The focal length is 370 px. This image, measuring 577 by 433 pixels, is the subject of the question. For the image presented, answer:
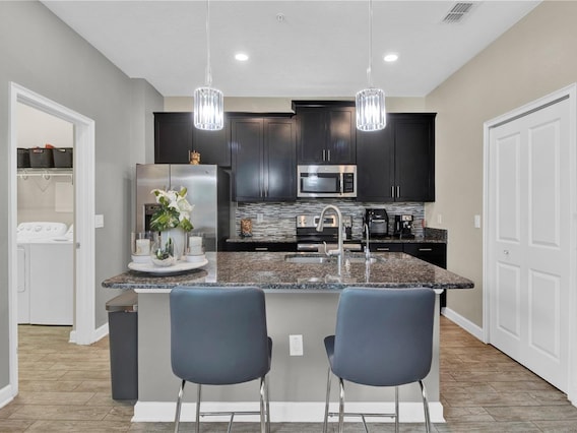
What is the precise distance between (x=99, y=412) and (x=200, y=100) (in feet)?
6.68

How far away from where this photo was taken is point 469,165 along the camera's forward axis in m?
3.76

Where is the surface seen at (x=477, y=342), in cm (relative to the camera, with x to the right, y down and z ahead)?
(176, 116, 347)

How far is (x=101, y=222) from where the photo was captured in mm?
3566

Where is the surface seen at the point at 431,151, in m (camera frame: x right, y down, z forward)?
(1.79, -0.81, 4.70)

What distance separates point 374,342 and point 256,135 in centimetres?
355

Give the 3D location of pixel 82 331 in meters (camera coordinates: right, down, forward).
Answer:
(-1.89, 1.06, 3.40)

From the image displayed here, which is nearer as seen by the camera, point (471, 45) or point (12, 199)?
point (12, 199)

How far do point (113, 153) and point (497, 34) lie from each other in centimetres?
373

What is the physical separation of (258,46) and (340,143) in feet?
5.63

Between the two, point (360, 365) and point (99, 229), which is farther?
point (99, 229)

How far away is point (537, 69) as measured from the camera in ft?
9.01

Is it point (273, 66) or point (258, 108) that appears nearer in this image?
point (273, 66)

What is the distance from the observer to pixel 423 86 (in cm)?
450

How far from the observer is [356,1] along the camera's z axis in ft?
8.72

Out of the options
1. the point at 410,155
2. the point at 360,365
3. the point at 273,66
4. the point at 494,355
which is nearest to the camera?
the point at 360,365

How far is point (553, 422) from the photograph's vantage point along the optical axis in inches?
86.4

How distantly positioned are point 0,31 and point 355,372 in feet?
9.42

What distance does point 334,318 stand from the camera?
85.4 inches

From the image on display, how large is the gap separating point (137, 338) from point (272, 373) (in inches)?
33.2

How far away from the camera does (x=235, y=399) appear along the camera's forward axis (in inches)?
85.8

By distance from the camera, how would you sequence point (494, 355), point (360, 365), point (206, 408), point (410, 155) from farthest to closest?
point (410, 155) > point (494, 355) > point (206, 408) > point (360, 365)

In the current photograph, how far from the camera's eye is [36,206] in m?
4.60
